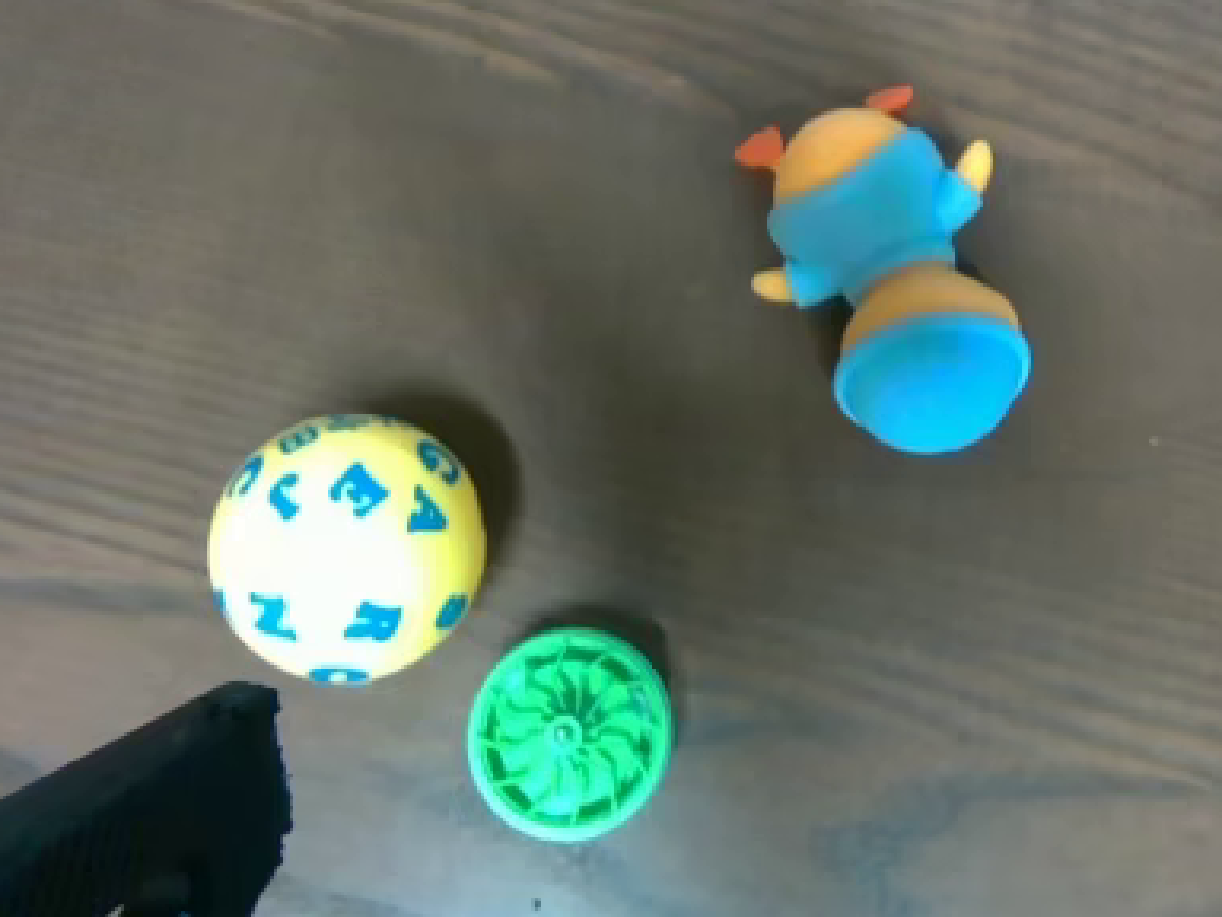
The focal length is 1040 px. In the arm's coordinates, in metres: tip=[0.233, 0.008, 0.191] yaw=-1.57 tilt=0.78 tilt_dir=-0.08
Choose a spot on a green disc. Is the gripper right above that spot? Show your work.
Green disc: pixel (568, 737)
Going straight down, the gripper lands at: (697, 726)
Error right in the image ~ -0.033 m
Error up in the image ~ -0.002 m
Image right, in the arm's axes = (cos(yaw), sin(yaw)) = (cos(-1.57), sin(-1.57)) = (0.001, -1.000)
Image up, in the arm's axes = (-sin(yaw), cos(yaw)) = (1.000, 0.001)
Move = error right * image right + error up * image up = -0.033 * (0.001, -1.000) + (-0.002) * (1.000, 0.001) = (-0.002, 0.033) m
Target = tip + move = (0.233, 0.008) + (-0.002, 0.033) = (0.231, 0.041) m
Distance to move = sqrt((-0.002)**2 + 0.033**2) = 0.033 m
Lined up (within 0.02 m)? 0.033 >= 0.02, so no
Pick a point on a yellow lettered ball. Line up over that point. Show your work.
Yellow lettered ball: pixel (348, 530)
Going straight down, the gripper lands at: (697, 726)
Error right in the image ~ -0.083 m
Error up in the image ~ 0.042 m
Image right, in the arm's axes = (cos(yaw), sin(yaw)) = (cos(-1.57), sin(-1.57)) = (0.001, -1.000)
Image up, in the arm's axes = (-sin(yaw), cos(yaw)) = (1.000, 0.001)
Move = error right * image right + error up * image up = -0.083 * (0.001, -1.000) + 0.042 * (1.000, 0.001) = (0.042, 0.083) m
Target = tip + move = (0.233, 0.008) + (0.042, 0.083) = (0.275, 0.091) m
Distance to move = sqrt(0.042**2 + 0.083**2) = 0.093 m
Already lined up (within 0.02 m)? 0.093 >= 0.02, so no
